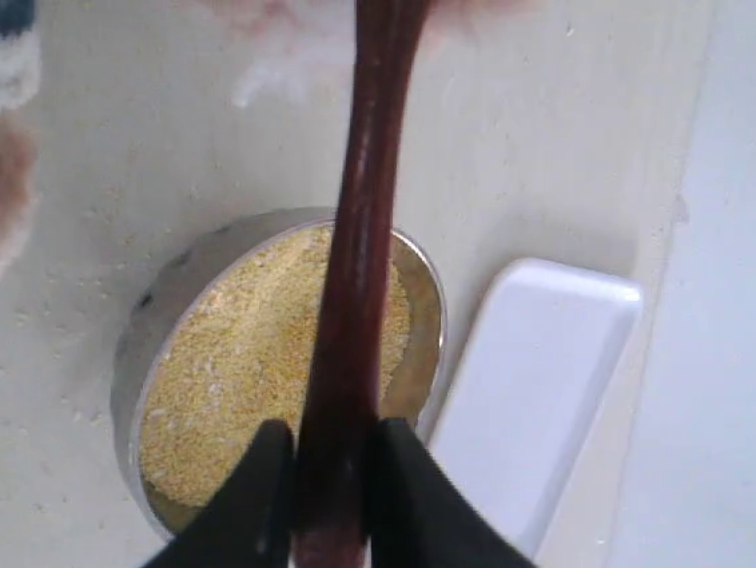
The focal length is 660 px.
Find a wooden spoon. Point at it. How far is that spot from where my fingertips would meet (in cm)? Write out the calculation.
Where the fingertips would meet: pixel (333, 467), depth ≈ 12.0 cm
Wooden spoon: pixel (341, 408), depth ≈ 11.0 cm
Ahead = object depth − fingertip depth = 11.0 − 12.0 = -1.0 cm
Right of the fingertips ≈ 0.1 cm
Down from the fingertips ≈ -1.3 cm
Distance = √(ahead² + right² + down²) = √((-1.0)² + 0.1² + (-1.3)²) = 1.6 cm
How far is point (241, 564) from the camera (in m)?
0.073
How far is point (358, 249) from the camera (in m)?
0.111
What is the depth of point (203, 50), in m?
0.234
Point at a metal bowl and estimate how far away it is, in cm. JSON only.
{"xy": [180, 286], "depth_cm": 20.4}
